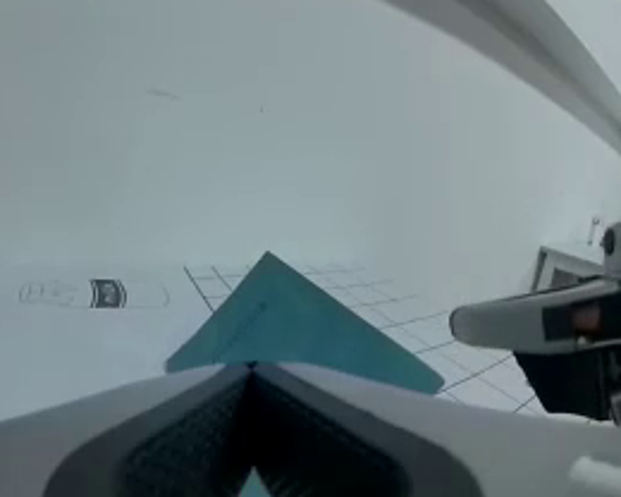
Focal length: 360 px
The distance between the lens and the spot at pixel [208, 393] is 8.7 cm.
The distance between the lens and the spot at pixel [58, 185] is 43.5 cm.
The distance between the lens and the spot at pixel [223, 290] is 53.8 cm.
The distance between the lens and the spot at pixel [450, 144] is 88.3 cm.
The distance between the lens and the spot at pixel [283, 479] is 9.2 cm.
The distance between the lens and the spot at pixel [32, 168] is 40.7 cm.
